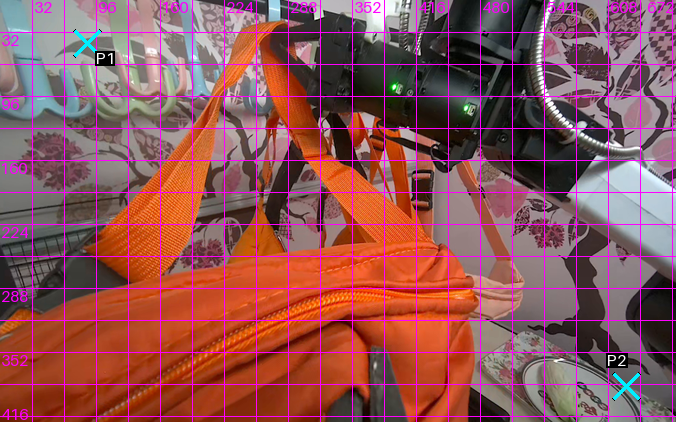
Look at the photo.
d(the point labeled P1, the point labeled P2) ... 47.2 in
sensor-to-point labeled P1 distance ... 19.8 in
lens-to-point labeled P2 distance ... 22.3 in
